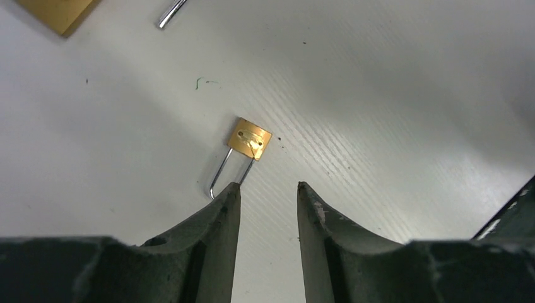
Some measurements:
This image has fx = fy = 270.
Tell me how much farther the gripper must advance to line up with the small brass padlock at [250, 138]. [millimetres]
70 millimetres.
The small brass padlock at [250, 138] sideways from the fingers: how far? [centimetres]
Probably 1.5 centimetres left.
